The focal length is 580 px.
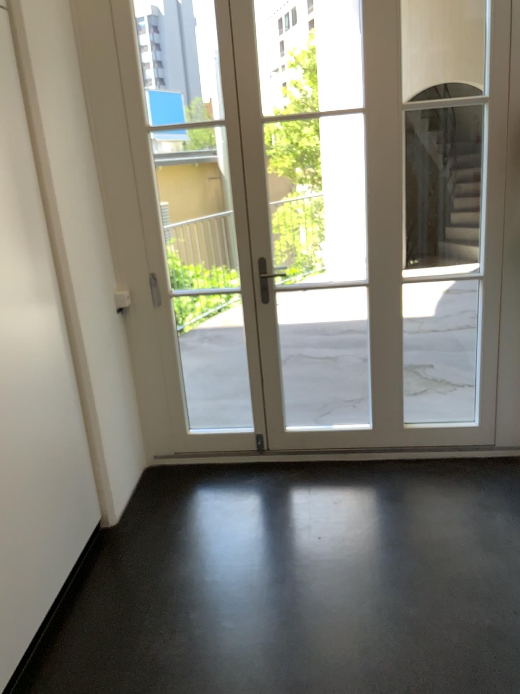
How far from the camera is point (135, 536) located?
2594 mm

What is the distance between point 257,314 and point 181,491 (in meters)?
0.97

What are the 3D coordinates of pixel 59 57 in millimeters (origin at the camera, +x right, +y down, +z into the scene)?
(-787, -1114, 2297)

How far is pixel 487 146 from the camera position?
2.56m

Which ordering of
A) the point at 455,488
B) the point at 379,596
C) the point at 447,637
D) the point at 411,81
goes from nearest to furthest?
the point at 447,637
the point at 379,596
the point at 411,81
the point at 455,488

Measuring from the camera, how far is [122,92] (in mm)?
2646

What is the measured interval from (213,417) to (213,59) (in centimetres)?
177

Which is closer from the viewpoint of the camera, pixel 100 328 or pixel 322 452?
pixel 100 328

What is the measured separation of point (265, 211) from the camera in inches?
109

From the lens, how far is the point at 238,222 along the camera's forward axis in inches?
110

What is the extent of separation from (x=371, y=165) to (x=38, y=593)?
2.21 meters

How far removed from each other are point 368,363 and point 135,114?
1637 millimetres

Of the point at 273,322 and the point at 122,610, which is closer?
the point at 122,610

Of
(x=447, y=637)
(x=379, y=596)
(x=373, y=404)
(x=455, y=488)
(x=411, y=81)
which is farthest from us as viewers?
(x=373, y=404)

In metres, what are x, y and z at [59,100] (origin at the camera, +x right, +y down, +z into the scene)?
(-0.79, -0.94, 2.29)

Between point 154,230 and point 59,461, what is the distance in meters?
1.21

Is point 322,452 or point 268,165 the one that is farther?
point 322,452

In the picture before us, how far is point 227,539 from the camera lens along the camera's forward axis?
8.30 feet

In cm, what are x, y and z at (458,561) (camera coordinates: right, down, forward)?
(78, 87, 228)

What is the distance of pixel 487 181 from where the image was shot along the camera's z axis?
8.54 ft

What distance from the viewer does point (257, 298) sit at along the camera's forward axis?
9.51 feet

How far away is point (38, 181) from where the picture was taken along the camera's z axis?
217 cm

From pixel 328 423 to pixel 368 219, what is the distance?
1.23 m
